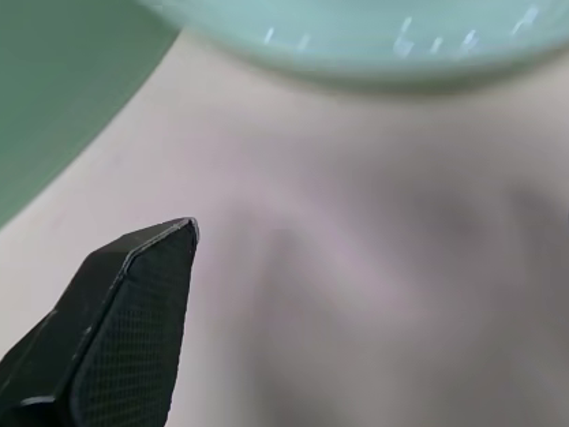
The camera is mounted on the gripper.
Could you figure out which of the point at (351, 161) and the point at (430, 384) is farther away? -> The point at (351, 161) is more distant.
Checking: how far is the point at (15, 187) from my camera right now in cm? -> Estimated at 15.8 centimeters.
Estimate the distance that separates the point at (508, 130) and the point at (430, 384). Answer in cm. -> Looks like 7.4 centimeters.
